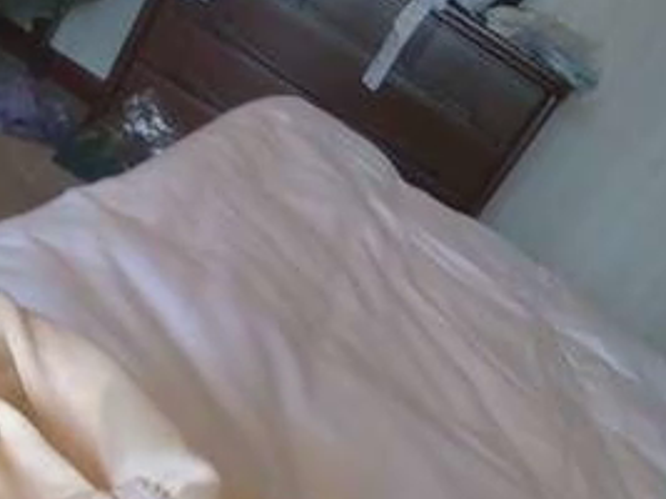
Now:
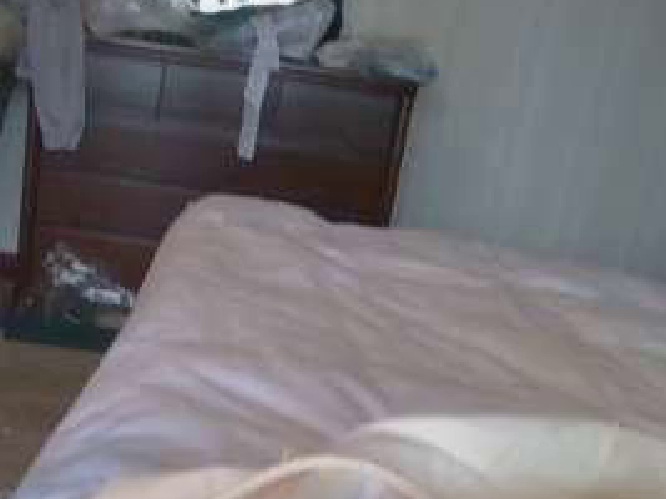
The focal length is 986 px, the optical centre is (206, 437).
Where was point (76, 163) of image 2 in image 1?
[199, 16]
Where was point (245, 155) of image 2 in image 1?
[369, 84]
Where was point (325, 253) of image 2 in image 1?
[374, 206]
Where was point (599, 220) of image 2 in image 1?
out of view
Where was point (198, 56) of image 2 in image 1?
out of view
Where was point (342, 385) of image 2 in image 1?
[272, 344]
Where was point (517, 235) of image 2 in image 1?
[599, 284]
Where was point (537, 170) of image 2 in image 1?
[649, 229]
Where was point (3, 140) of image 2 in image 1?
out of view
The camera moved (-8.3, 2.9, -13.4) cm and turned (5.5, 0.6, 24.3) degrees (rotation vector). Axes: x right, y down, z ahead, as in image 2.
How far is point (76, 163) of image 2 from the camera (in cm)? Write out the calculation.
Same point in image 1: (199, 16)
Lens distortion: small
Without the rotation = (199, 16) rotated by (-5.5, -0.6, -24.3) degrees = (42, 161)
Disparity in x = 42 - 76 = -34 px
Pixels from centre = 42 - 206 = -164 px
Depth = (focal length * move right - pixels from centre * move ahead) / disparity = (986 * (-8.3) - (-164) * (-13.4)) / (-34) = (-8183.8 - 2197.6) / (-34) = -10381.4 / (-34) = 305.3 cm
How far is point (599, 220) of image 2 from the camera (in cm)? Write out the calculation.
Same point in image 1: out of view, so can't triangulate
Estimated depth ≈ 355.5 cm
